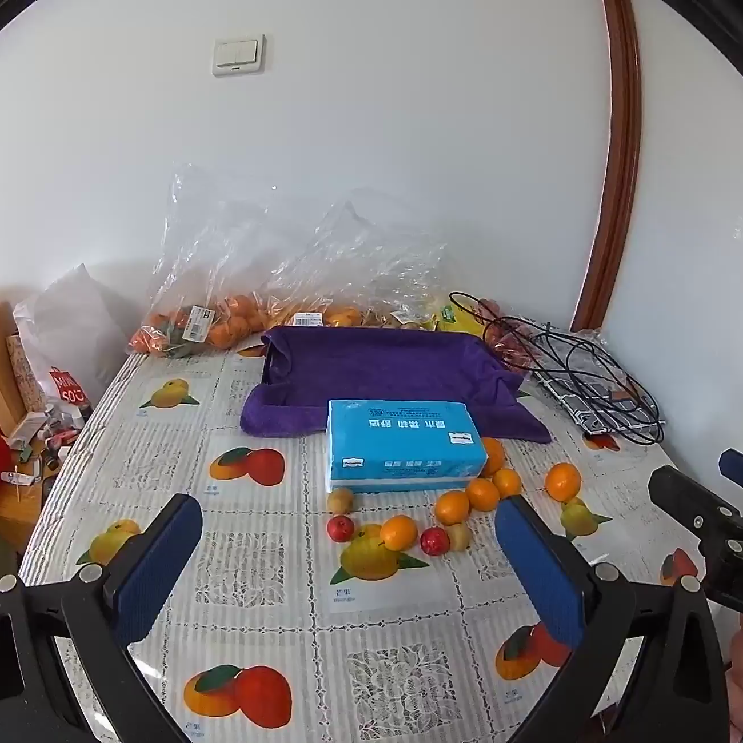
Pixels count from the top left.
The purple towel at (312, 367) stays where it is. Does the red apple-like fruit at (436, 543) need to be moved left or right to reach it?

Left

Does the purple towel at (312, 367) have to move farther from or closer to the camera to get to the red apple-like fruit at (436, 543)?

Closer

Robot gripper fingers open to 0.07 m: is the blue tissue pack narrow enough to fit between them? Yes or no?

No

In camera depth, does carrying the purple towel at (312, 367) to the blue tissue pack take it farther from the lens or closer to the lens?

Closer

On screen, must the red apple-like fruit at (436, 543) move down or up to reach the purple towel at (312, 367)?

Up

